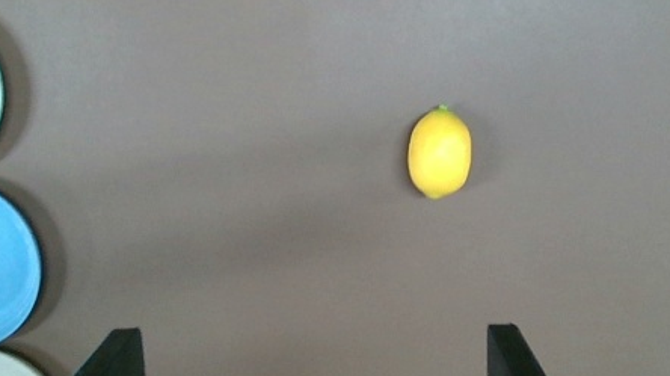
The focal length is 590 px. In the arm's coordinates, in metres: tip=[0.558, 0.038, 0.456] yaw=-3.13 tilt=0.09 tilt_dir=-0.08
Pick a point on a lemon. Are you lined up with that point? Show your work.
Lemon: at (439, 145)
Where the gripper would land: (381, 131)
Error right in the image ~ 0.058 m
Error up in the image ~ -0.008 m
Image right, in the arm's axes = (cos(yaw), sin(yaw)) = (cos(-3.13), sin(-3.13)) = (-1.000, -0.012)
Image up, in the arm's axes = (-sin(yaw), cos(yaw)) = (0.012, -1.000)
Move = error right * image right + error up * image up = 0.058 * (-1.000, -0.012) + (-0.008) * (0.012, -1.000) = (-0.058, 0.007) m
Target = tip + move = (0.558, 0.038) + (-0.058, 0.007) = (0.500, 0.045) m
Distance to move = sqrt((-0.058)**2 + 0.007**2) = 0.058 m
Lined up (within 0.02 m)? 0.058 >= 0.02, so no
